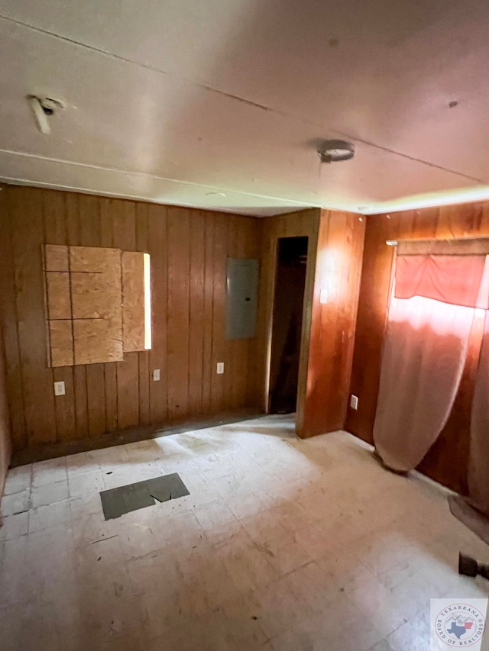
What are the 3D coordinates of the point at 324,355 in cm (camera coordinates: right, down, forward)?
(74, 28, 317)

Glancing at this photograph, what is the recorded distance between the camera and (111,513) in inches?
86.7

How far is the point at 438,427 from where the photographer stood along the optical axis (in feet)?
8.24

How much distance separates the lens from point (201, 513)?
2242mm

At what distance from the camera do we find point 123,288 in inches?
120

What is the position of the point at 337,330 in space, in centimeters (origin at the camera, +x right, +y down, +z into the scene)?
(87, 5, 320)

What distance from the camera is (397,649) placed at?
1490 mm

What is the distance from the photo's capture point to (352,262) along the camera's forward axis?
315cm

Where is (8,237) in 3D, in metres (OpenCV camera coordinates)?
(-1.78, -0.66, 2.58)

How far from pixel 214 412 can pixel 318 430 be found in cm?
112

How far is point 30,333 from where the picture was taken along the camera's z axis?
2748 mm

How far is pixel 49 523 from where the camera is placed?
2.10 m

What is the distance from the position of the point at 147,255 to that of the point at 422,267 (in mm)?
2305

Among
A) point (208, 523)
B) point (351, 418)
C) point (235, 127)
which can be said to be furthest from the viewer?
point (351, 418)

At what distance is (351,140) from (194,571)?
2.20 meters

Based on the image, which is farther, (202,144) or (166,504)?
(166,504)

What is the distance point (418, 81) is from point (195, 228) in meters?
2.61

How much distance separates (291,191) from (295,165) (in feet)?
2.04

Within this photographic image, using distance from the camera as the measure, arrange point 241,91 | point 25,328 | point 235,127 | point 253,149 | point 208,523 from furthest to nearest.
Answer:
point 25,328, point 208,523, point 253,149, point 235,127, point 241,91

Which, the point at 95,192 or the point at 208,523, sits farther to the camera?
the point at 95,192

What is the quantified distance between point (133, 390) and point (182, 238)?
152 centimetres

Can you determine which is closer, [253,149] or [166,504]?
[253,149]

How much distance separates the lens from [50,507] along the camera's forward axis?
7.34 feet
